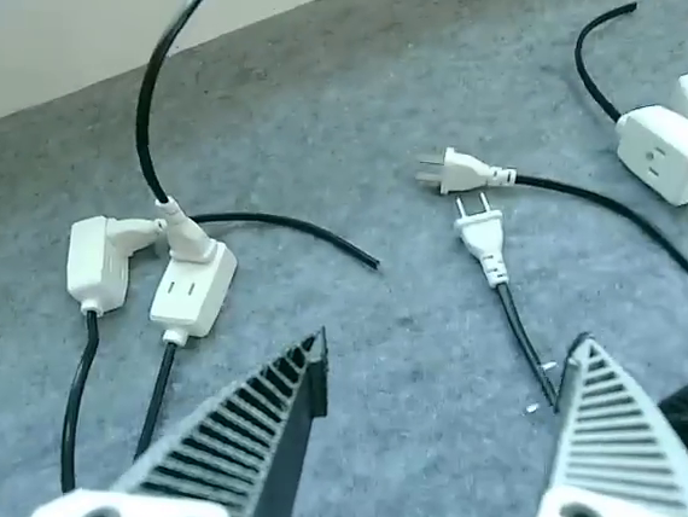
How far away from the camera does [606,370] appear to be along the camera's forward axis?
0.340ft

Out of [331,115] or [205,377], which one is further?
[331,115]

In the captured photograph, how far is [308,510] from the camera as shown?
0.736 ft

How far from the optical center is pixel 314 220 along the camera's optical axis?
307 millimetres

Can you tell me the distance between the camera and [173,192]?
34.7 centimetres

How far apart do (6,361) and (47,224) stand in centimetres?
9.6

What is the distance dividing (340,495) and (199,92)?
0.296 metres

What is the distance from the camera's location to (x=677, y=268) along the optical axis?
243 mm

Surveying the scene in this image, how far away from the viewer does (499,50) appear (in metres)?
0.347

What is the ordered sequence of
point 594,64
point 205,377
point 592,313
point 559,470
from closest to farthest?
point 559,470 → point 592,313 → point 205,377 → point 594,64

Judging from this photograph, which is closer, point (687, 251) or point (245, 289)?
point (687, 251)

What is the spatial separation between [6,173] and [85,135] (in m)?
0.062

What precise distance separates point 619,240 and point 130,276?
260mm

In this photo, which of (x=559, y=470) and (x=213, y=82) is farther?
(x=213, y=82)

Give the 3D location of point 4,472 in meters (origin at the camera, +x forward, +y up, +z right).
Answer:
(0.267, -0.104, -0.165)

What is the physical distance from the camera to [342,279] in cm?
28.1

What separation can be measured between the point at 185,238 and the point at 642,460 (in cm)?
22.9

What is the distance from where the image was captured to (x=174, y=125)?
384 mm

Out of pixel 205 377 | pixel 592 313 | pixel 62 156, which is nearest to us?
pixel 592 313

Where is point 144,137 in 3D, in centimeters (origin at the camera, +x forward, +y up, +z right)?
(23.2, 5.1, -8.4)

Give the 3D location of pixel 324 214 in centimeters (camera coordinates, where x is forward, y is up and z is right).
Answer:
(30.8, 2.5, -1.1)

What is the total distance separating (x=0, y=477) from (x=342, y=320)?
182 millimetres

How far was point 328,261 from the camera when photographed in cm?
28.9
